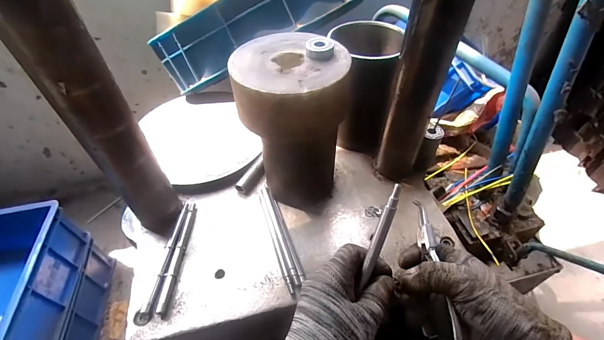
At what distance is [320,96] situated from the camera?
32.5 centimetres

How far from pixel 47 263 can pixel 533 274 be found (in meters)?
1.002

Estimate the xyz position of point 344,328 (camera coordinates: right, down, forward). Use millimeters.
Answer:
(36, 136, 259)

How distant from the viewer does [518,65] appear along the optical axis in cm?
43.7

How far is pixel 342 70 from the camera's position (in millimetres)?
342

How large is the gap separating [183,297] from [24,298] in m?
0.413

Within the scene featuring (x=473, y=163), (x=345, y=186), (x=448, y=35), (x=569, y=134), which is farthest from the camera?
(x=569, y=134)

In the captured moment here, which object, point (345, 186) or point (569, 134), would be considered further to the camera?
point (569, 134)

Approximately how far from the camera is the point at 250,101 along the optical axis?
338 mm

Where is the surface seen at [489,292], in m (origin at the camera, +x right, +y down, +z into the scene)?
(0.165, 0.108, 0.264)

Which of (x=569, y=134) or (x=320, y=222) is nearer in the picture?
(x=320, y=222)

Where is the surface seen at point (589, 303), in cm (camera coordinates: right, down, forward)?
(78.3, 36.2, 82.0)

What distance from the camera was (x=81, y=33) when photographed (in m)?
0.275

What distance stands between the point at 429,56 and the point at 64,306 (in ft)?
2.818

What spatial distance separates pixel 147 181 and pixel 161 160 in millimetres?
124

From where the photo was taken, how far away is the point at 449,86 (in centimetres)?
67.8

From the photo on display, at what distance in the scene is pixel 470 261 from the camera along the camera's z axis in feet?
0.999

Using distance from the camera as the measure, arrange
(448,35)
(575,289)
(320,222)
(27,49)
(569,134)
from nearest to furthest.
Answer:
(27,49) < (448,35) < (320,222) < (575,289) < (569,134)

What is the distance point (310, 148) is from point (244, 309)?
22.2cm

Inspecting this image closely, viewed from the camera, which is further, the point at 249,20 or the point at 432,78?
the point at 249,20

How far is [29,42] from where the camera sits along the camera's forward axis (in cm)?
25.0

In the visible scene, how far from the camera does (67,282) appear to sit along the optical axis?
69.0cm

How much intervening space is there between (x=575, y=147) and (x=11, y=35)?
1.560 m
